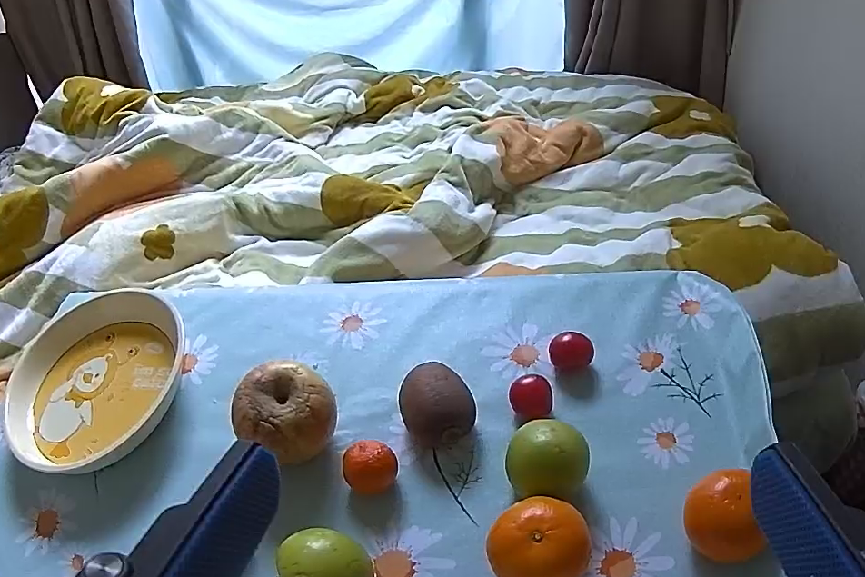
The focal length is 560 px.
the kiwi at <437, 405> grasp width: 2 inches
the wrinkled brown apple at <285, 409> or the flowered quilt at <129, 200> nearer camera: the wrinkled brown apple
